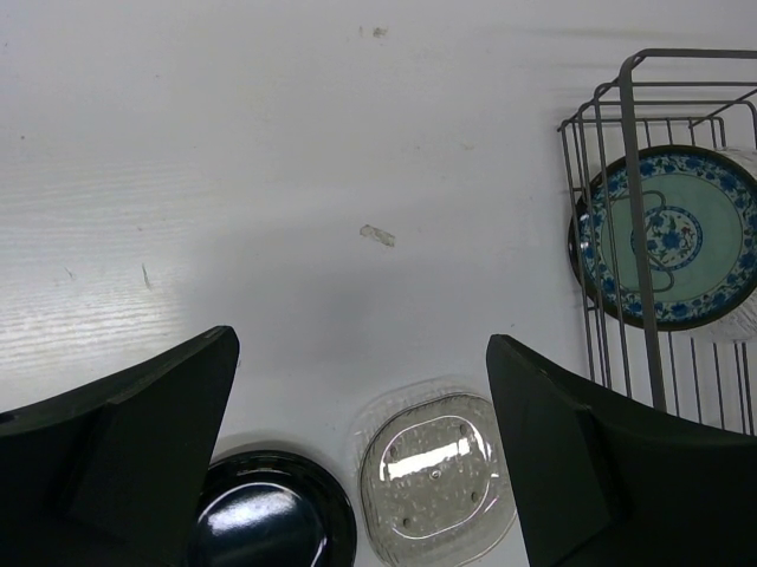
the black plate at <275, 508> approach-axis distance ahead of gripper - 8mm
gap fingertips the rack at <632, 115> - 287mm
sideways move to the black plate at <275, 508> - left by 70mm
